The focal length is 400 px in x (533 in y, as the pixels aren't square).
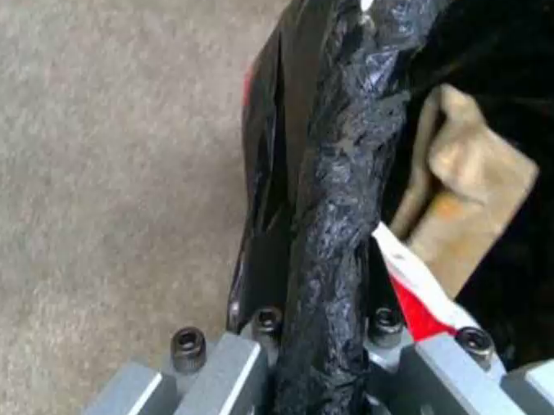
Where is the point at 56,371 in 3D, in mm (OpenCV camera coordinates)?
(-144, 81, 255)

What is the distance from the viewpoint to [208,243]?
0.326 meters

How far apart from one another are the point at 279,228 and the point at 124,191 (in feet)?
0.674

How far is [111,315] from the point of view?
27.8 centimetres

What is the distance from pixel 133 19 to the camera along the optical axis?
320 mm

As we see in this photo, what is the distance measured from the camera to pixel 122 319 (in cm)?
28.2

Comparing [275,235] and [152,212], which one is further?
[152,212]

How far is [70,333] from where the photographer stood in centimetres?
26.3

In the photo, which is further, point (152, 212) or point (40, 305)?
point (152, 212)

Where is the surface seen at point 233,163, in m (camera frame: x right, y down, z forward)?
(-0.038, -0.029, 0.350)

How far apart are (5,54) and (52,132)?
48mm

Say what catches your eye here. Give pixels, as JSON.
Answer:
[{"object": "red-white packet", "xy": [410, 299]}]

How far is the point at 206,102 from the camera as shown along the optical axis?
1.134 ft

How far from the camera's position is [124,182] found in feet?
0.977

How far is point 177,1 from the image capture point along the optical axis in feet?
1.132

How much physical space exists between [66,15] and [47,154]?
0.082 meters

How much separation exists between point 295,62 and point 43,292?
22.2 centimetres

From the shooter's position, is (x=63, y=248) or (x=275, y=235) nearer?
(x=275, y=235)
